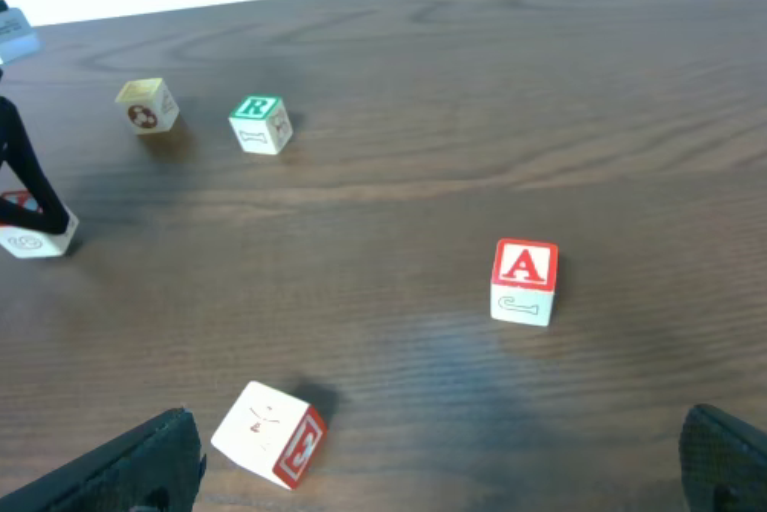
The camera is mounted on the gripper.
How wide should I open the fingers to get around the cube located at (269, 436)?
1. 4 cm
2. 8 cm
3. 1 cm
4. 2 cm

1

